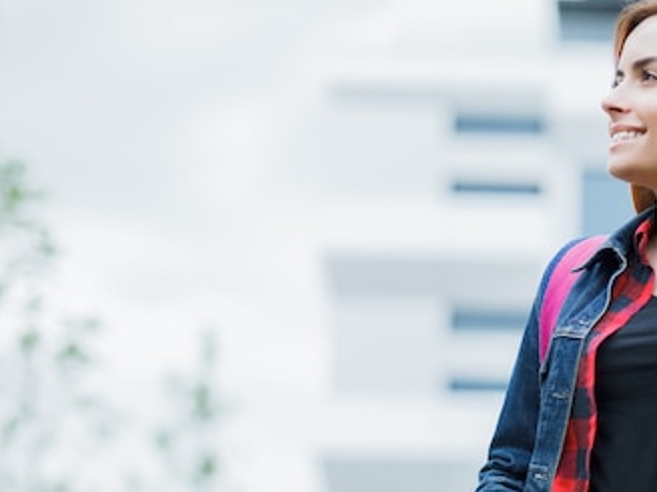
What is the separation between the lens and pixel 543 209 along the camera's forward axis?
3374 cm

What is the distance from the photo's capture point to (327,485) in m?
31.8

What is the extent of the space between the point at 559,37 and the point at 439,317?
4836mm

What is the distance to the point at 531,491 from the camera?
101 inches

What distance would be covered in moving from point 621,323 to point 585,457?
0.18m

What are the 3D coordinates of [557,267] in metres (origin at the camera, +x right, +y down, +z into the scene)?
(0.31, 0.03, 2.82)

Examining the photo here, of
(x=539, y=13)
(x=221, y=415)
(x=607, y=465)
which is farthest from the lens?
(x=539, y=13)

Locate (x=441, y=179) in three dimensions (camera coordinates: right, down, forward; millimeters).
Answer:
(1876, -1114, 34546)

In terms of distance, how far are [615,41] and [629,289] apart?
350 millimetres

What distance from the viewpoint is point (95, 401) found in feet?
28.1

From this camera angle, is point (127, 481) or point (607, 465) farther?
point (127, 481)

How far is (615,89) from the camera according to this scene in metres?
2.70

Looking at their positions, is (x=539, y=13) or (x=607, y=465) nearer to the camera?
(x=607, y=465)

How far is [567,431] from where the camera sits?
256 cm

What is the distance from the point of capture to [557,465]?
2.55 metres

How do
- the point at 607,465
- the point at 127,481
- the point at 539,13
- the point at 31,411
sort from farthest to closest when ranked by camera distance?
the point at 539,13 → the point at 127,481 → the point at 31,411 → the point at 607,465

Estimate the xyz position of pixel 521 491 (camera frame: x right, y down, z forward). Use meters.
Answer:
(0.25, 0.32, 2.70)

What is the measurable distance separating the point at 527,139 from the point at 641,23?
3300cm

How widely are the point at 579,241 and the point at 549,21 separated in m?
31.9

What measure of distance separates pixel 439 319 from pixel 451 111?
3.69 m

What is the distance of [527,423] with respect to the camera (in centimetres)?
272

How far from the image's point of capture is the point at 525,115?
3509 cm
